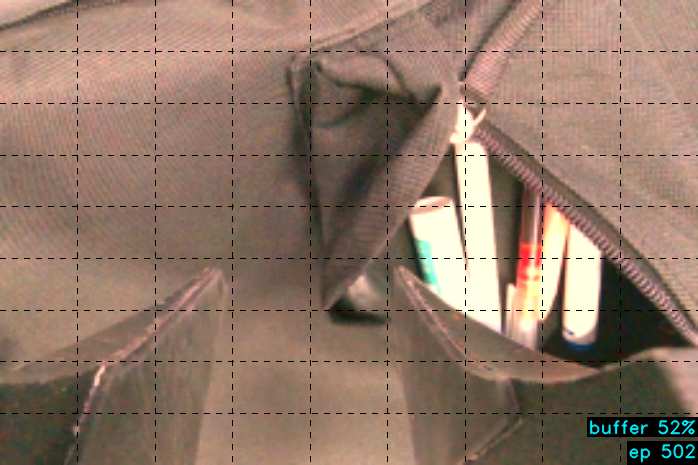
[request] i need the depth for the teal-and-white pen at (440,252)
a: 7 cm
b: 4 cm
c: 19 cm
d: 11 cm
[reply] c: 19 cm
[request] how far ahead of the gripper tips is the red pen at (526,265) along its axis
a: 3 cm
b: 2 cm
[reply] a: 3 cm
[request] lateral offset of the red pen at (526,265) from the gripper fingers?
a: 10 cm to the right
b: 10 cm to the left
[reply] a: 10 cm to the right
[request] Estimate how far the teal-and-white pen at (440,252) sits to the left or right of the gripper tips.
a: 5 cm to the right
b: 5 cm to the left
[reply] a: 5 cm to the right
